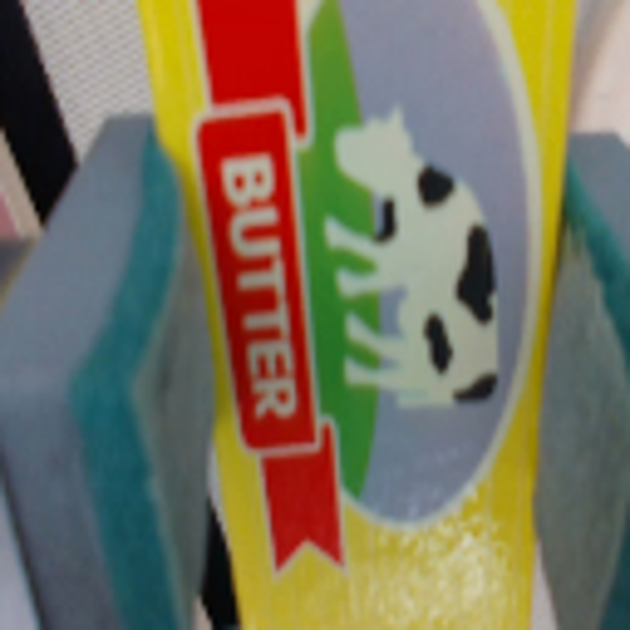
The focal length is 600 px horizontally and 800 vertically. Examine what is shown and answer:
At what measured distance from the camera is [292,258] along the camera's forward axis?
68mm

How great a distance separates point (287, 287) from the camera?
0.07m

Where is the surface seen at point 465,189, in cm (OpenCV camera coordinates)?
(1.6, -1.1, 6.5)

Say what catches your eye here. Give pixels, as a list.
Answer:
- yellow butter packet [396, 297]

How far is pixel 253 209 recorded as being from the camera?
0.07 metres

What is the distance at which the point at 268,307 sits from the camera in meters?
0.07

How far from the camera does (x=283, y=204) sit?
0.07 meters

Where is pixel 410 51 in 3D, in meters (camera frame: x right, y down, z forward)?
(0.010, -0.020, 0.060)

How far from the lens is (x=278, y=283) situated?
0.228 feet

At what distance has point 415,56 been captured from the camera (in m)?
0.06

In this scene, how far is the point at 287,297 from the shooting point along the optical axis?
7.0 cm
